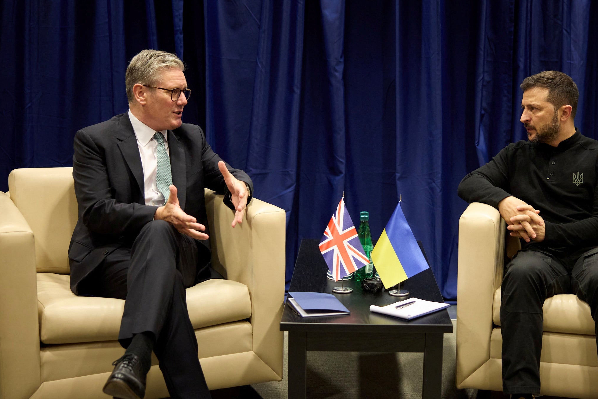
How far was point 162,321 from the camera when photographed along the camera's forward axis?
2.13 m

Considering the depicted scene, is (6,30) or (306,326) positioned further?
(6,30)

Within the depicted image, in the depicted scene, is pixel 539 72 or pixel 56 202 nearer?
pixel 56 202

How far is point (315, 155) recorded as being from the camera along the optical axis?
379 centimetres

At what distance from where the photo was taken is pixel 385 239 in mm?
2367

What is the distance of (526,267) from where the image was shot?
7.45 ft

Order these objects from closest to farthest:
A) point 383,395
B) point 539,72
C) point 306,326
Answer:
point 306,326, point 383,395, point 539,72

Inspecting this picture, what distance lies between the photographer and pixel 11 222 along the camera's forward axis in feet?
7.31

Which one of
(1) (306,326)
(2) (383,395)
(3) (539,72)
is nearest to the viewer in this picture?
(1) (306,326)

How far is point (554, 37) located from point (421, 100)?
739mm

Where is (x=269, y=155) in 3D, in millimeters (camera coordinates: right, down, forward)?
(-151, -228, 3683)

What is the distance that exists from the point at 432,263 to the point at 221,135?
1299 mm

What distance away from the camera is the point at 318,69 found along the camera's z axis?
373 cm

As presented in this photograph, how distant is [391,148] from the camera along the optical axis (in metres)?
3.75

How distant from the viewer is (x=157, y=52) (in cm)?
268

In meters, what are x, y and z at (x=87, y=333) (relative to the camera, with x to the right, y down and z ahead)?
(-0.64, 0.41, 2.20)

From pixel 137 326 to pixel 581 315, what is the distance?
139cm

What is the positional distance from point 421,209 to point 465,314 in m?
1.37

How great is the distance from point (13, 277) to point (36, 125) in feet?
5.76

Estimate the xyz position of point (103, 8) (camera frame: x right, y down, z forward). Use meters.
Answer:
(-0.98, -0.96, 3.63)

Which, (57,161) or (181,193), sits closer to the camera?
(181,193)

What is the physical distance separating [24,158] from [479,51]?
239 cm

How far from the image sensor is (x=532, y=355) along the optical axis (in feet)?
7.21
